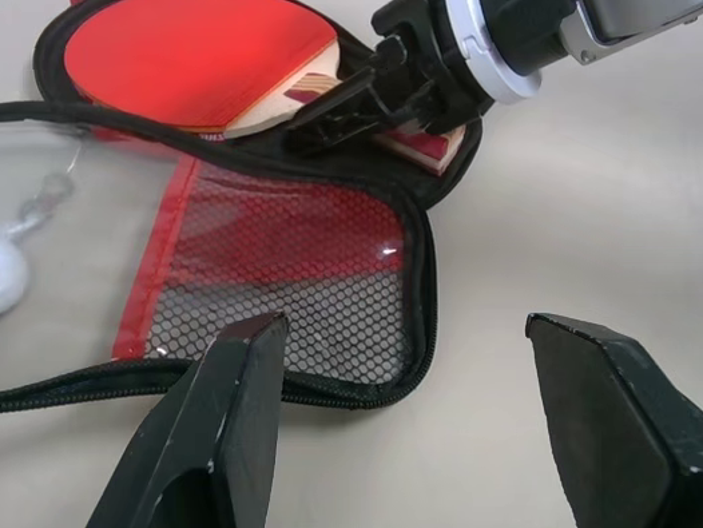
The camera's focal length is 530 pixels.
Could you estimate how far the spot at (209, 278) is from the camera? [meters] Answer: 0.20m
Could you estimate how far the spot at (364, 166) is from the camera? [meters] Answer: 0.26m
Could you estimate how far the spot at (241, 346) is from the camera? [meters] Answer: 0.08m
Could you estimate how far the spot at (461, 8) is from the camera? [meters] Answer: 0.19m
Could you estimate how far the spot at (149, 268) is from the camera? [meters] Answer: 0.20m
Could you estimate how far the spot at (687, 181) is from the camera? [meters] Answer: 0.27m
